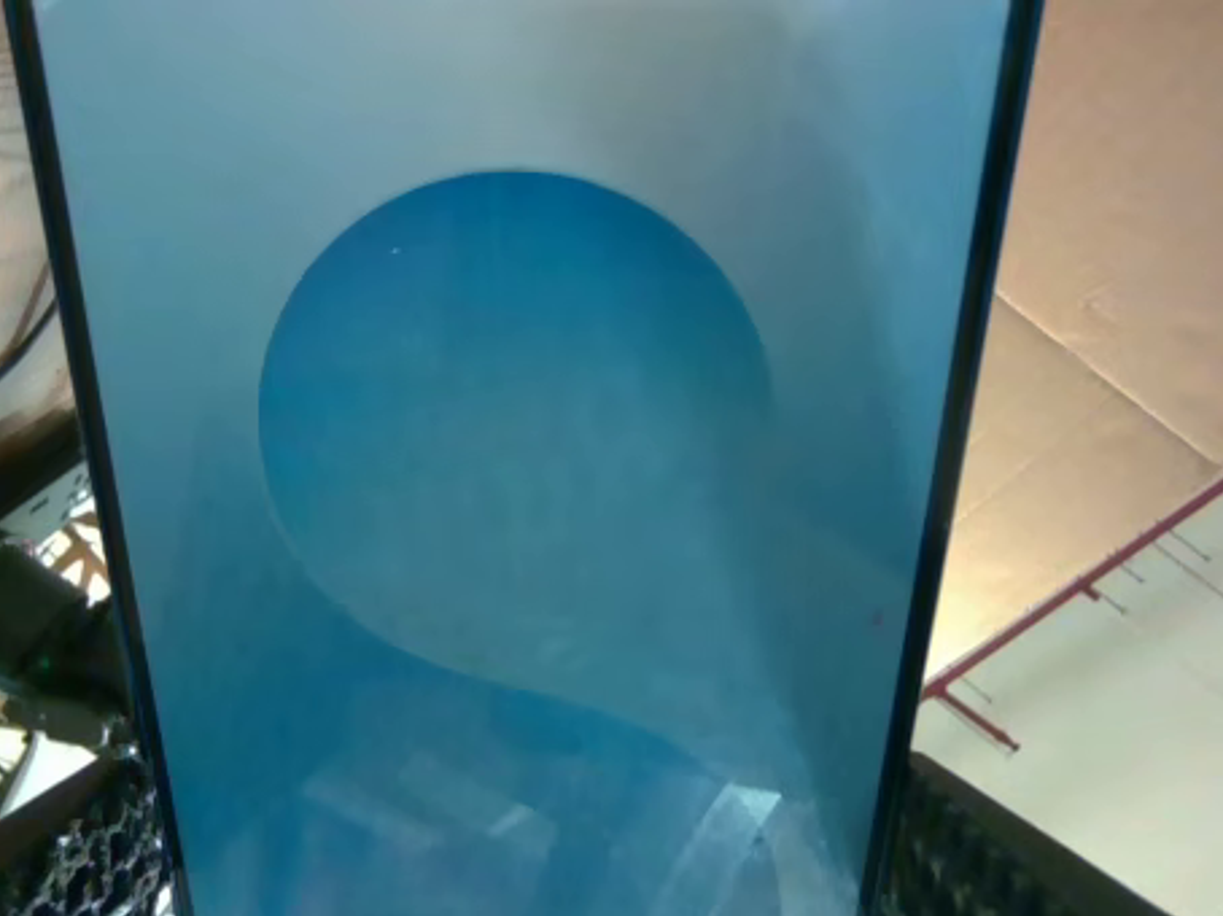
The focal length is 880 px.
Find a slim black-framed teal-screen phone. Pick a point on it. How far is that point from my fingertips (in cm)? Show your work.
Where the fingertips would meet: pixel (514, 796), depth ≈ 9.5 cm
Slim black-framed teal-screen phone: pixel (526, 265), depth ≈ 7.2 cm
Forward = object depth - fingertip depth = 7.2 - 9.5 = -2.3 cm
Right of the fingertips ≈ 0.1 cm
Down from the fingertips ≈ -5.2 cm
Distance = √(forward² + right² + down²) = √((-2.3)² + 0.1² + (-5.2)²) = 5.7 cm
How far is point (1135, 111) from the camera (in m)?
0.670
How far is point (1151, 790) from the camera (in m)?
2.820
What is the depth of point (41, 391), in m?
0.487
